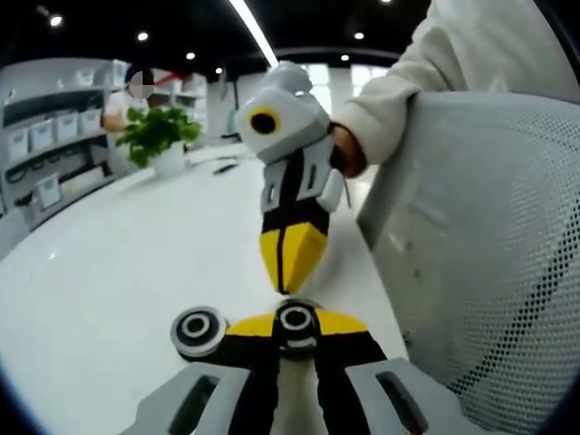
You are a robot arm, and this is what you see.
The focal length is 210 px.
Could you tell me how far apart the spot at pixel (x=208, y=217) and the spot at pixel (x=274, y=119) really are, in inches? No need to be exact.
8
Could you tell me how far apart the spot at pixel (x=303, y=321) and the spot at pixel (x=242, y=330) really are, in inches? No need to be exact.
2
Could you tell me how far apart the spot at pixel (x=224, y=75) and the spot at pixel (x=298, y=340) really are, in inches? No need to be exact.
110
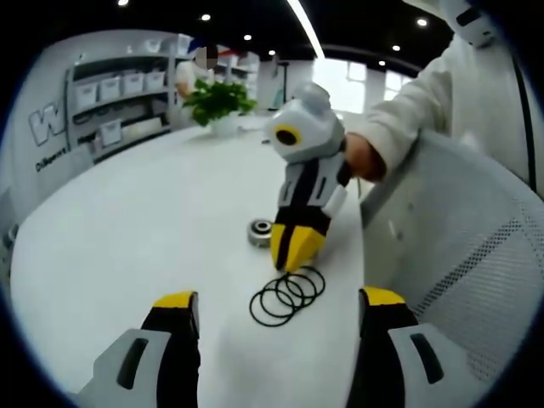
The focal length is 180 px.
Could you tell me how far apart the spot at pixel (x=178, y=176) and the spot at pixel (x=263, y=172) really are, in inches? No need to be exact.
9
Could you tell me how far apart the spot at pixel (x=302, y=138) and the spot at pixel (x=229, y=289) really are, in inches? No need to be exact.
7
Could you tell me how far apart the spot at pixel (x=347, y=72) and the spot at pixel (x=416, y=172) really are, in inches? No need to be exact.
202
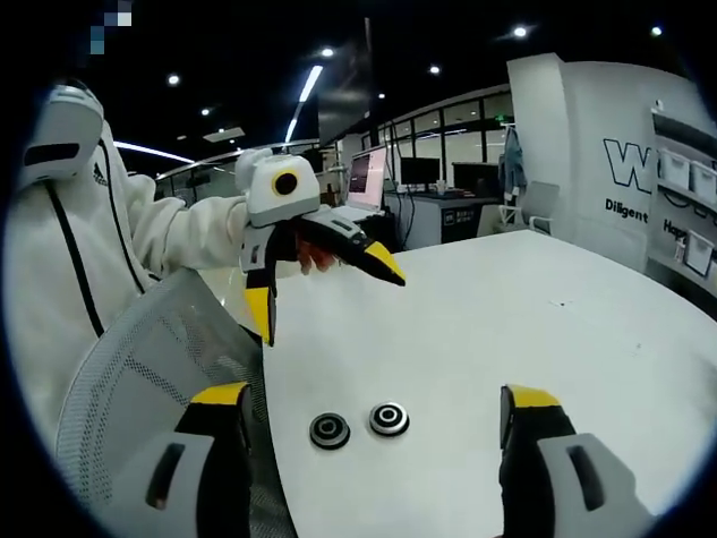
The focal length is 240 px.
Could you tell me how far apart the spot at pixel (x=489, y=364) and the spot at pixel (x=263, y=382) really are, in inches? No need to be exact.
14
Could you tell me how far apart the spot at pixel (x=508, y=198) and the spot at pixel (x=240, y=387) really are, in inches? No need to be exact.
102
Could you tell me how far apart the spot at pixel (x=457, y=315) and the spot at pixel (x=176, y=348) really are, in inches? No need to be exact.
18
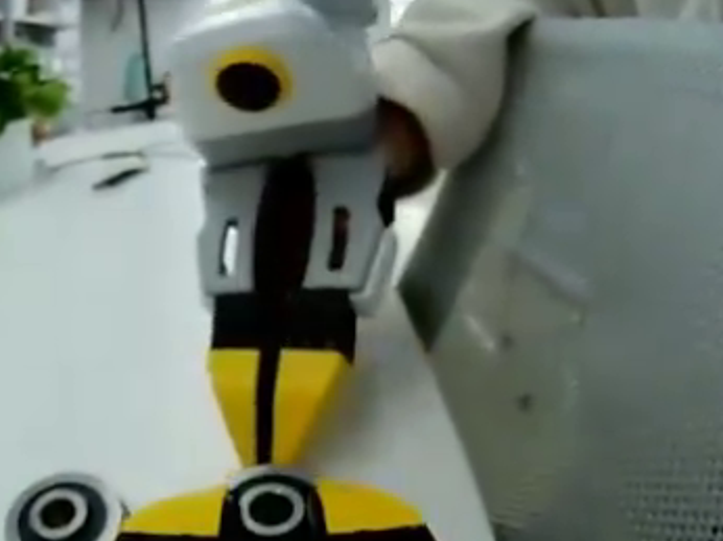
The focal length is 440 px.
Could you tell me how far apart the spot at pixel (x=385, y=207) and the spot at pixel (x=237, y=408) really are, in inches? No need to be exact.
4
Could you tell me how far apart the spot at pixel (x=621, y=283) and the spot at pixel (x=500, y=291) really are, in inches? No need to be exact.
3
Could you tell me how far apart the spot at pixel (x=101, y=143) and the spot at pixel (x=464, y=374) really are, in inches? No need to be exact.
49
